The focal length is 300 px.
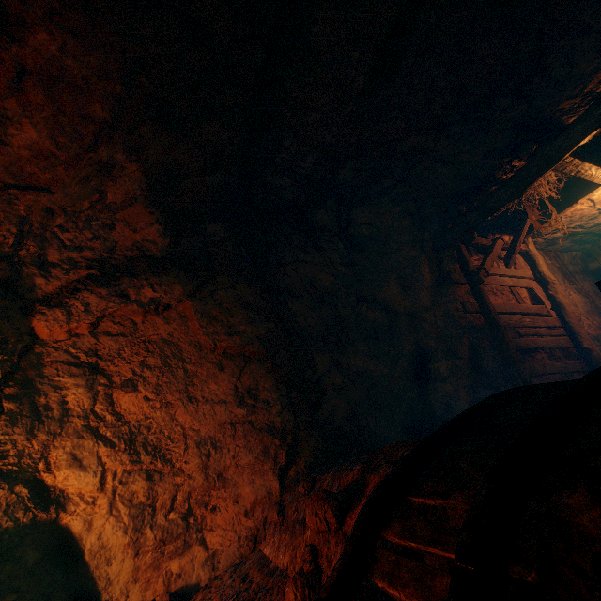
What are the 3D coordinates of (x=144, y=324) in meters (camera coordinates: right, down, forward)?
(-2.04, 0.31, 3.91)

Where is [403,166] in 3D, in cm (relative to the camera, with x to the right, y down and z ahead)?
(192, -250, 561)

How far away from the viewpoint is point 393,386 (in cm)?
515

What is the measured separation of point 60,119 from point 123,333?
92.8 inches

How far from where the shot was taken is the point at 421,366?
5.78m

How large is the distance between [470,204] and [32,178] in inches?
298

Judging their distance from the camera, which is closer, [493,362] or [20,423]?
[20,423]

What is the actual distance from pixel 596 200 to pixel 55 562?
1159cm

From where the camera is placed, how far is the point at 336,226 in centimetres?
591

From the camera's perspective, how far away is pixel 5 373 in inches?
124

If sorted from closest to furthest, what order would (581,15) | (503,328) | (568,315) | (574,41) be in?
(581,15), (574,41), (503,328), (568,315)

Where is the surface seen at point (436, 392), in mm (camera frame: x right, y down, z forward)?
(2577, 1739, 5707)

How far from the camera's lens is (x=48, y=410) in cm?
326

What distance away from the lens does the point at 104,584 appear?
9.93ft

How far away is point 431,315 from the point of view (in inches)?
237

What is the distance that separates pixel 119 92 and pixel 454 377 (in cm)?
660

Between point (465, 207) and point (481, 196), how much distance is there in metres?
0.38

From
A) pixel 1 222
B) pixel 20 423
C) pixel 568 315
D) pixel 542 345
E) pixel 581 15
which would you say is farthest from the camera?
pixel 568 315

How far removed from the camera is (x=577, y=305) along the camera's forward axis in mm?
8383

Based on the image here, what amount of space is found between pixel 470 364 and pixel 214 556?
222 inches

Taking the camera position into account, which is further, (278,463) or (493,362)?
(493,362)

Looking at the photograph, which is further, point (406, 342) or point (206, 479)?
point (406, 342)

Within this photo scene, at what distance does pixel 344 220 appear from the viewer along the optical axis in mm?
6234
